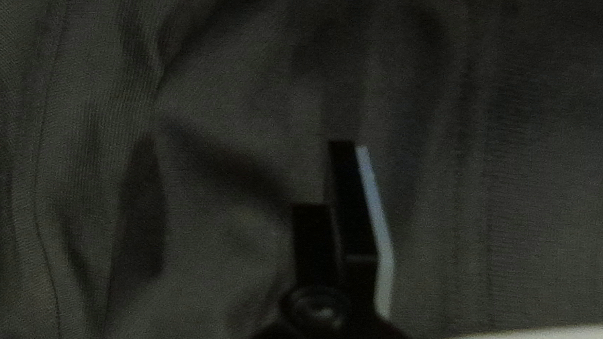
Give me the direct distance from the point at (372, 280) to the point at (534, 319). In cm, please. The distance is about 9.2 centimeters.
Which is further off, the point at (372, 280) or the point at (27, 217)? It would be the point at (27, 217).
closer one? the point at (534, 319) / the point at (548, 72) That would be the point at (548, 72).
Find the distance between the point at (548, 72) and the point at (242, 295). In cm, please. I get 9.9 centimeters.
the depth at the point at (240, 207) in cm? Estimated at 19.0 centimeters.
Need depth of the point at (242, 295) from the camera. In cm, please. Roughly 20.1 centimeters.
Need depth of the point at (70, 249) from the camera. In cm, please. The point at (70, 249) sits about 21.7 centimeters away.
